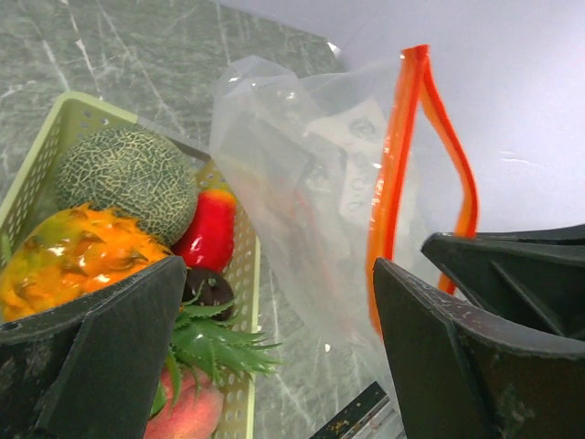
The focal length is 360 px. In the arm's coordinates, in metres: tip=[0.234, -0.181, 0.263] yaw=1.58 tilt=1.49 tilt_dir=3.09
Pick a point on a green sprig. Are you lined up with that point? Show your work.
Green sprig: pixel (215, 338)
Going straight down, the gripper lands at: (122, 370)
Gap right in the image ≈ 0.028 m
Gap up in the image ≈ 0.006 m
Image right, in the arm's axes = (cos(yaw), sin(yaw)) = (cos(1.58), sin(1.58)) = (-0.009, 1.000)
Image up, in the arm's axes = (-sin(yaw), cos(yaw)) = (-1.000, -0.009)
Move = gap right × image right + gap up × image up = 0.028 × (-0.009, 1.000) + 0.006 × (-1.000, -0.009) = (-0.006, 0.028) m
Goal = tip + move = (0.234, -0.181) + (-0.006, 0.028) = (0.228, -0.153) m
Distance to move = √((-0.006)² + 0.028²) = 0.029 m
Lined up (within 0.02 m)? 0.029 ≥ 0.02, so no
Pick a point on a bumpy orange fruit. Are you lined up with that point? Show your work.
Bumpy orange fruit: pixel (73, 261)
Going straight down, the gripper lands at: (122, 370)
Gap right in the image ≈ -0.074 m
Gap up in the image ≈ 0.026 m
Image right, in the arm's axes = (cos(yaw), sin(yaw)) = (cos(1.58), sin(1.58)) = (-0.009, 1.000)
Image up, in the arm's axes = (-sin(yaw), cos(yaw)) = (-1.000, -0.009)
Move = gap right × image right + gap up × image up = -0.074 × (-0.009, 1.000) + 0.026 × (-1.000, -0.009) = (-0.025, -0.074) m
Goal = tip + move = (0.234, -0.181) + (-0.025, -0.074) = (0.209, -0.255) m
Distance to move = √((-0.025)² + (-0.074)²) = 0.078 m
Lined up (within 0.02 m)? 0.078 ≥ 0.02, so no
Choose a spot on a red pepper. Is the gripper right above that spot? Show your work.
Red pepper: pixel (208, 233)
Going straight down, the gripper lands at: (122, 370)
Gap right in the image ≈ 0.034 m
Gap up in the image ≈ 0.127 m
Image right, in the arm's axes = (cos(yaw), sin(yaw)) = (cos(1.58), sin(1.58)) = (-0.009, 1.000)
Image up, in the arm's axes = (-sin(yaw), cos(yaw)) = (-1.000, -0.009)
Move = gap right × image right + gap up × image up = 0.034 × (-0.009, 1.000) + 0.127 × (-1.000, -0.009) = (-0.127, 0.033) m
Goal = tip + move = (0.234, -0.181) + (-0.127, 0.033) = (0.107, -0.148) m
Distance to move = √((-0.127)² + 0.033²) = 0.131 m
Lined up (within 0.02 m)? 0.131 ≥ 0.02, so no
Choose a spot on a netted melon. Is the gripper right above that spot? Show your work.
Netted melon: pixel (128, 187)
Going straight down, the gripper lands at: (122, 370)
Gap right in the image ≈ -0.056 m
Gap up in the image ≈ 0.108 m
Image right, in the arm's axes = (cos(yaw), sin(yaw)) = (cos(1.58), sin(1.58)) = (-0.009, 1.000)
Image up, in the arm's axes = (-sin(yaw), cos(yaw)) = (-1.000, -0.009)
Move = gap right × image right + gap up × image up = -0.056 × (-0.009, 1.000) + 0.108 × (-1.000, -0.009) = (-0.107, -0.057) m
Goal = tip + move = (0.234, -0.181) + (-0.107, -0.057) = (0.127, -0.238) m
Distance to move = √((-0.107)² + (-0.057)²) = 0.121 m
Lined up (within 0.02 m)? 0.121 ≥ 0.02, so no
